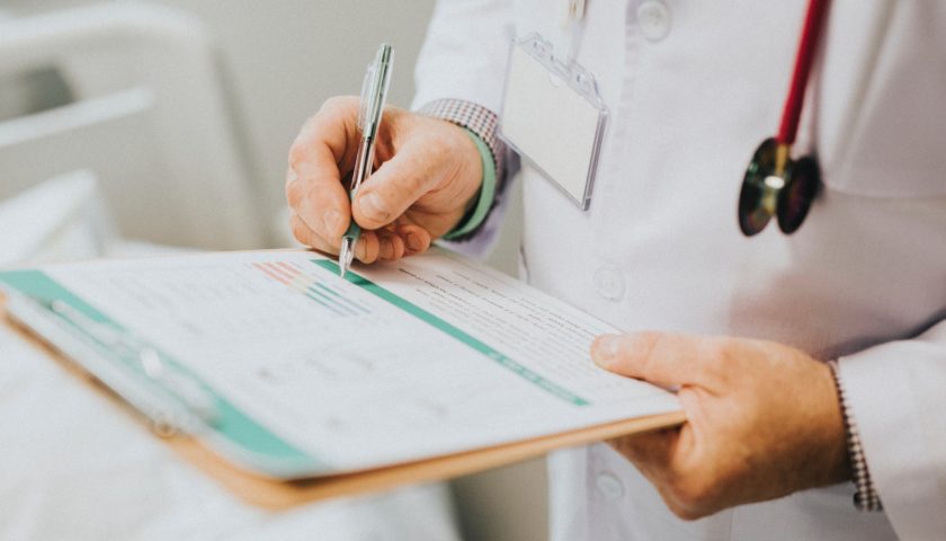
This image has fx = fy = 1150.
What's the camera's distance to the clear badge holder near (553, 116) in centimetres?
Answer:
Roughly 64.4 centimeters.
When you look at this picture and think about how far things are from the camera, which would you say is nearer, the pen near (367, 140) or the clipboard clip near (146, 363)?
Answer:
The clipboard clip.
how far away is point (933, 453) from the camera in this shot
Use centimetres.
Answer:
Roughly 53.5 centimeters.
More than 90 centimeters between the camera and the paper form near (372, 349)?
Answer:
No.
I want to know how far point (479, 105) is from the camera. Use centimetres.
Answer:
Roughly 72.1 centimeters.
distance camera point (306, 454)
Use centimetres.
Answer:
Roughly 43.0 centimeters.
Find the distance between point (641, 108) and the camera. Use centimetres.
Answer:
Roughly 59.5 centimeters.
